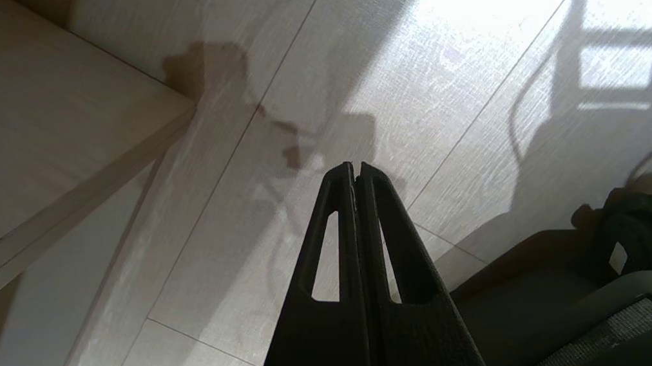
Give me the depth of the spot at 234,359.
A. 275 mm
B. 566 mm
B

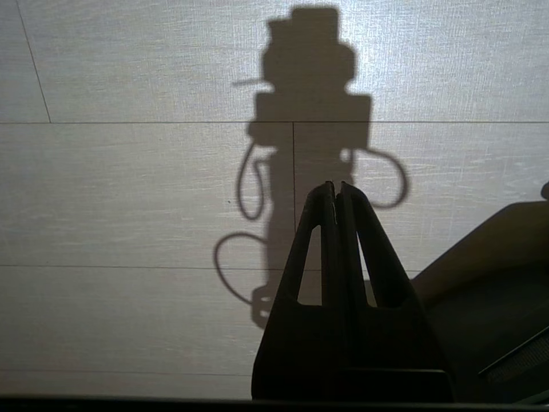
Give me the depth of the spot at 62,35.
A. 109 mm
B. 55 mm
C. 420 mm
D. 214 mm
C

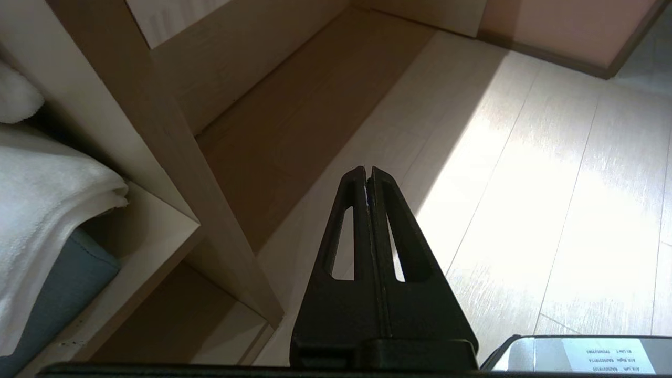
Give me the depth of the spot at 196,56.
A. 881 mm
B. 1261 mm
A

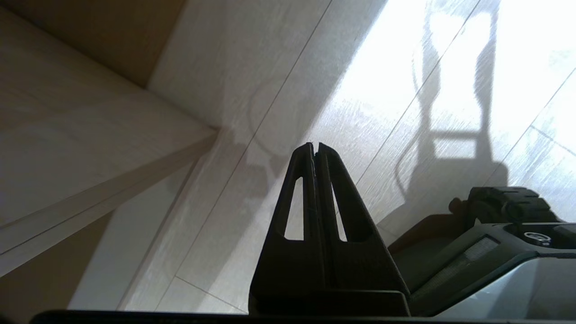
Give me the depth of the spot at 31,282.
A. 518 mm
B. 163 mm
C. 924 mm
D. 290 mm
A

